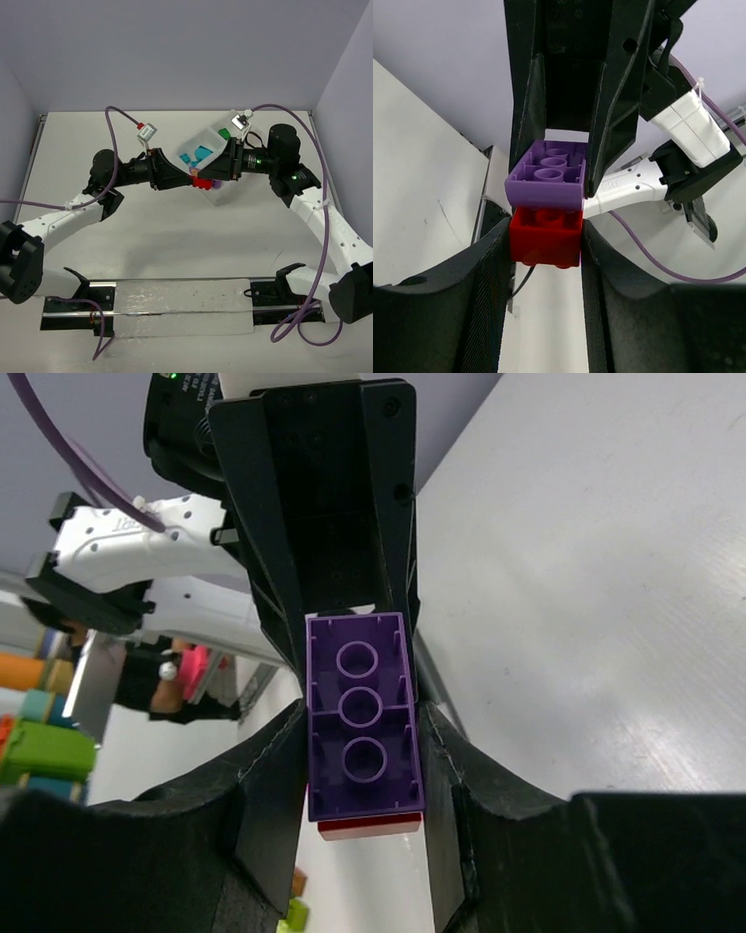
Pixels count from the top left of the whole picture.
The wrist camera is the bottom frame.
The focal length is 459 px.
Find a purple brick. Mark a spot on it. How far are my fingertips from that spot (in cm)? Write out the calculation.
Where the fingertips would meet: at (365, 707), depth: about 14.9 cm
Purple brick: at (361, 731), depth: about 13.3 cm
Forward = object depth - fingertip depth = 13.3 - 14.9 = -1.6 cm
Right of the fingertips: about -0.1 cm
Down from the fingertips: about 0.5 cm
Straight-line distance = sqrt(forward^2 + right^2 + down^2) = sqrt((-1.6)^2 + (-0.1)^2 + 0.5^2) = 1.7 cm
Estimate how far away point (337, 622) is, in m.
0.153
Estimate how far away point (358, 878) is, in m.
0.630
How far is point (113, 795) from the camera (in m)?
2.234
